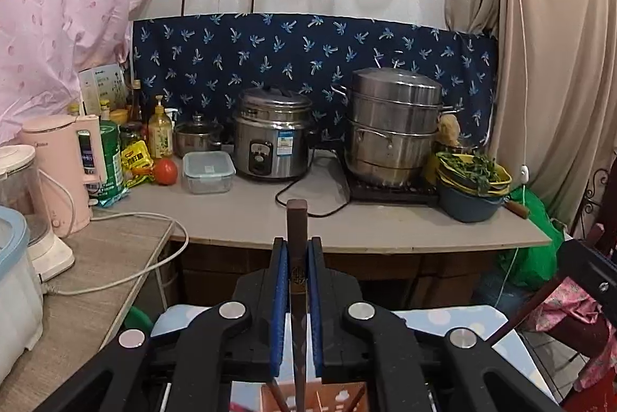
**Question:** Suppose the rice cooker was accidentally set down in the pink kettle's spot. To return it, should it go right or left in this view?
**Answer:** Right.

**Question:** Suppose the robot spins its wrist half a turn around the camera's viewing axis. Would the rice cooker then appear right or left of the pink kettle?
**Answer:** Left.

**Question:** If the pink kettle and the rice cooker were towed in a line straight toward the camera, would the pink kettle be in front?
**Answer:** Yes.

